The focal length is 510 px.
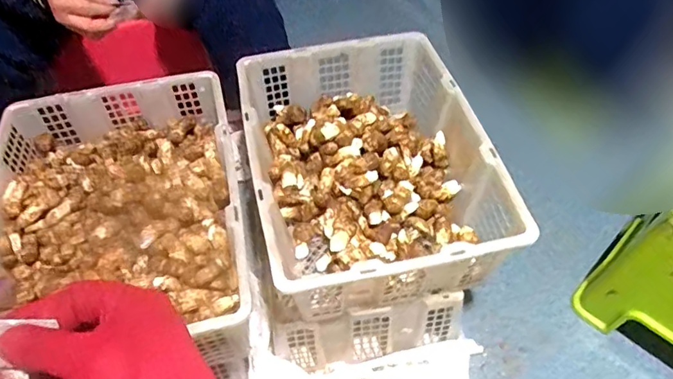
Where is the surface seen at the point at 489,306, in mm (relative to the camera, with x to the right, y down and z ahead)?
(283, 215, 943)

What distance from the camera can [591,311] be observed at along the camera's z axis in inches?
35.40

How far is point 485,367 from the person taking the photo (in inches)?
34.38

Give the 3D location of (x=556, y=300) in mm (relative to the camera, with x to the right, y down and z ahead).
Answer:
(409, 206, 951)

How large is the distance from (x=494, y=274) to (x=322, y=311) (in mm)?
401

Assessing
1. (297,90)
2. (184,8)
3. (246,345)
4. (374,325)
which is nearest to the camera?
(246,345)

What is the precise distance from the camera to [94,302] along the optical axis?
294mm

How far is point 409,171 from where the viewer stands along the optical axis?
876mm

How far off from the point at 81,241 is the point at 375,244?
43.2cm

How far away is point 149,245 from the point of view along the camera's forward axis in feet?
2.378

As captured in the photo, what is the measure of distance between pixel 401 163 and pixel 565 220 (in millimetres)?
437

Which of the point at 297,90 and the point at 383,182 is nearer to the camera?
the point at 383,182

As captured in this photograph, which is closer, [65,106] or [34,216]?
[34,216]

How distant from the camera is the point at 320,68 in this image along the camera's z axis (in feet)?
3.068

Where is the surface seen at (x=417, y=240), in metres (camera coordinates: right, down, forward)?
(0.132, 0.083, 0.827)

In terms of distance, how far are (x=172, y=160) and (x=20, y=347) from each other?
24.92 inches

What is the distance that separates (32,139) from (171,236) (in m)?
0.357

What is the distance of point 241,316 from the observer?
60.5cm

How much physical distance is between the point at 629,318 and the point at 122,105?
94.7 centimetres

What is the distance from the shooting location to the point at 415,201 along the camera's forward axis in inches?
32.10

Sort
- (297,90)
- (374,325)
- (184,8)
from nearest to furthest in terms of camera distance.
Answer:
(374,325) → (297,90) → (184,8)

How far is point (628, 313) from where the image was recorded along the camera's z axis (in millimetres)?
865

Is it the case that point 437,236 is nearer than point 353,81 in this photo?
Yes
